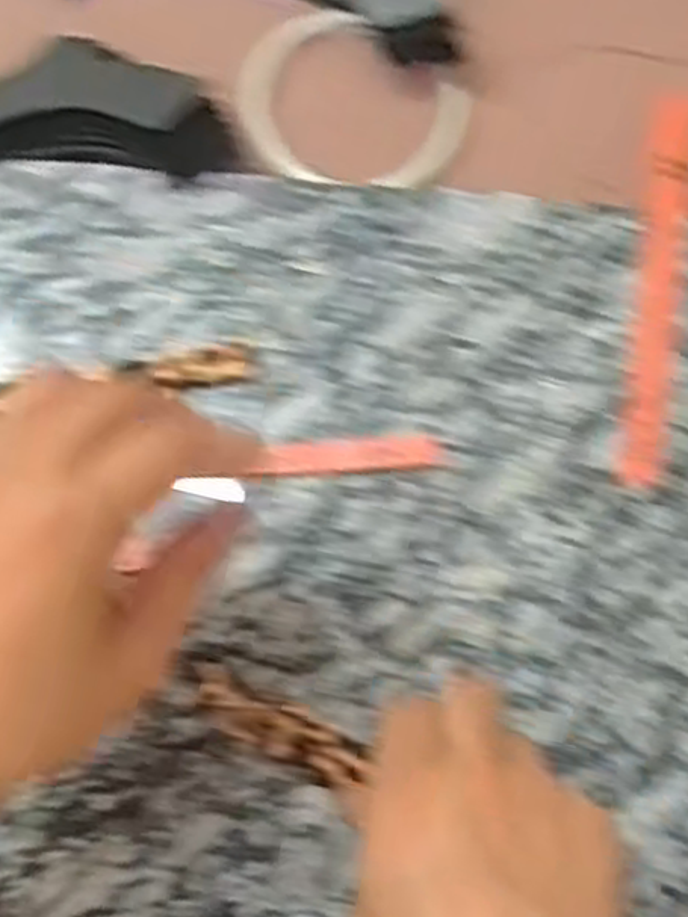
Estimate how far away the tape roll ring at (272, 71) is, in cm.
44.4
